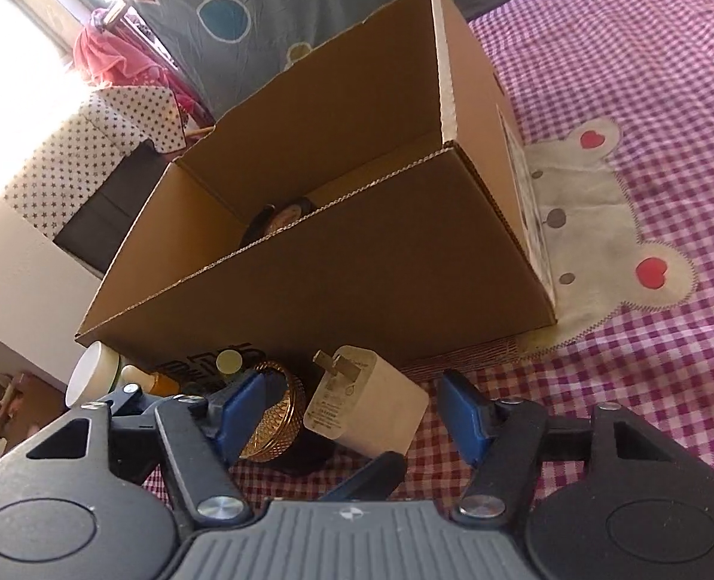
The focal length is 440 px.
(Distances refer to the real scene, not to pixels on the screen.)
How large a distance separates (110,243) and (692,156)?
124.1 centimetres

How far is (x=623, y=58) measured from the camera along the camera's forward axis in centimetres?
24.9

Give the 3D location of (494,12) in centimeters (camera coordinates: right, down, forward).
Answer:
(14.9, -29.6, 39.7)

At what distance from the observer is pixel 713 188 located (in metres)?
0.166

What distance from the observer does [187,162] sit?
40.4 cm

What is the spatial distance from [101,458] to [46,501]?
15mm

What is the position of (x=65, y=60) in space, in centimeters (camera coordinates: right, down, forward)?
(-136.9, -106.0, 156.6)

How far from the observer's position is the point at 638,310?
166 millimetres

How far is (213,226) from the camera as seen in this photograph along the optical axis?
1.382 ft

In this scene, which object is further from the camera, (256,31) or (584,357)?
(256,31)

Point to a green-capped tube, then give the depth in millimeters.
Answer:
[229,361], 242 millimeters

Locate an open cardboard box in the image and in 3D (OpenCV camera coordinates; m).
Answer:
(356, 259), at (0.000, -0.011, 0.167)

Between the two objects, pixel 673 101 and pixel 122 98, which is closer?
pixel 673 101

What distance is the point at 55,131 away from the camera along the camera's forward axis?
0.966m

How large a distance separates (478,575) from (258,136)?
378mm

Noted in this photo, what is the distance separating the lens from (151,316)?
226mm

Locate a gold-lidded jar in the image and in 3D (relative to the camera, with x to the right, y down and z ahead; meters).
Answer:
(275, 421), at (-0.039, 0.063, 0.207)

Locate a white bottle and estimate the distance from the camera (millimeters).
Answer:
(93,382), 233 millimeters

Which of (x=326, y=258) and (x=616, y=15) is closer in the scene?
(x=326, y=258)

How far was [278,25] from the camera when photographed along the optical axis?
1.383 m

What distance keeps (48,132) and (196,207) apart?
0.932 m

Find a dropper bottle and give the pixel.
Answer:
(147,379)

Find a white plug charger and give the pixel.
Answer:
(368,403)
